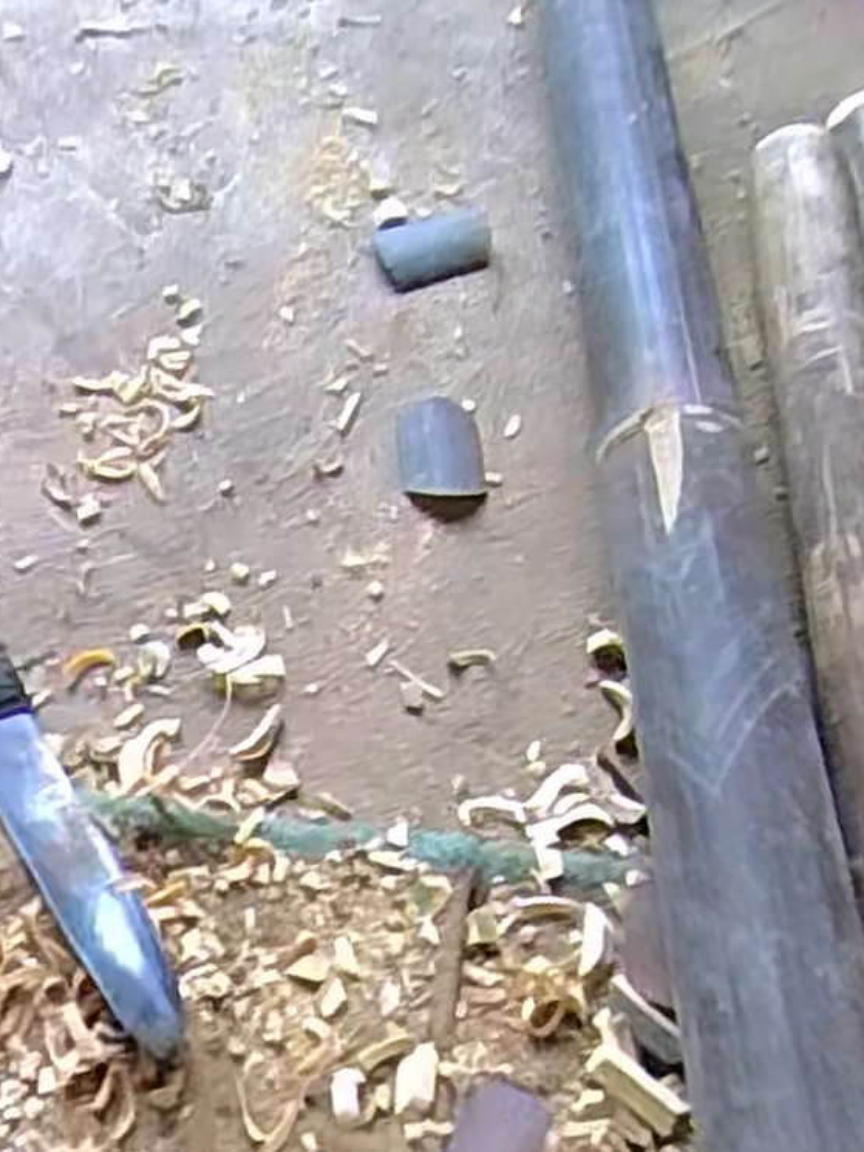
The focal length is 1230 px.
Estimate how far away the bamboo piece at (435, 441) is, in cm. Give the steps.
Opposite edges: (440, 396), (440, 499)
Physical span ≈ 5.3 cm
Span in the image = 499 - 396 = 103 px
Depth = focal length × physical span / span in the image = 1230 × 5.3 / 103 = 63.3 cm
